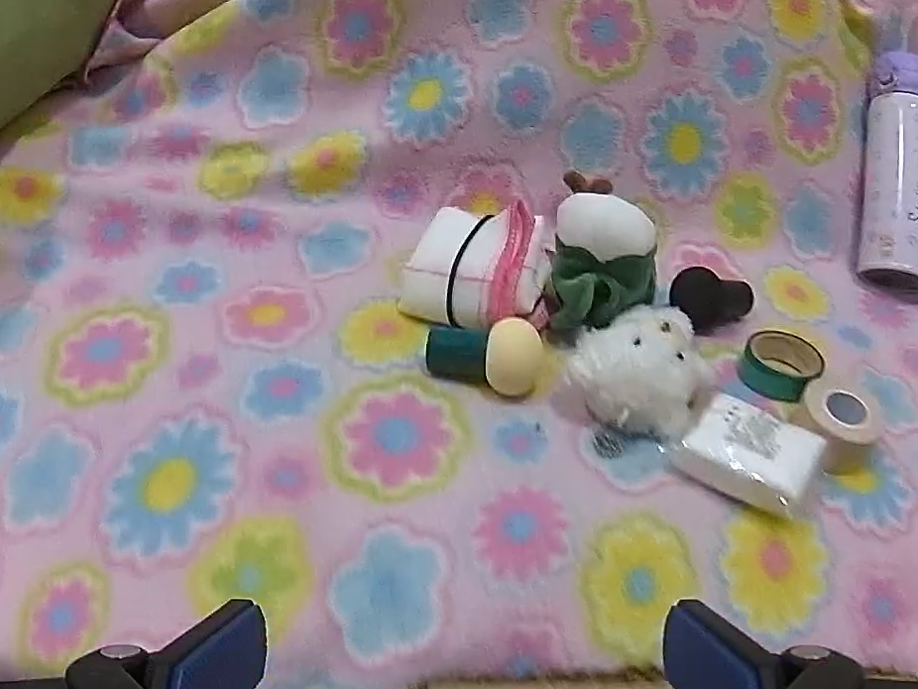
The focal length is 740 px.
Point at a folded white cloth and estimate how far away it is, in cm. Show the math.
Location: (464, 269)
Edges: (414, 251), (548, 274)
Size in pixels = √((548 - 414)² + (274 - 251)²) = 136 px
Physical size ≈ 7.6 cm
Depth = focal length × physical size / size in pixels = 740 × 7.6 / 136 = 41.4 cm
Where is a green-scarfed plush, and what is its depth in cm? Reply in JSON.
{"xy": [603, 259], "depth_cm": 39.2}
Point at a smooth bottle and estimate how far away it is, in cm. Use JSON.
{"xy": [899, 189], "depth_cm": 45.5}
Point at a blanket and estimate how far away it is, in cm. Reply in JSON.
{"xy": [266, 488], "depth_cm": 31.4}
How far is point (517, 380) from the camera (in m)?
0.365
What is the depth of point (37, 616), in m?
0.268
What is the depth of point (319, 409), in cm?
35.0
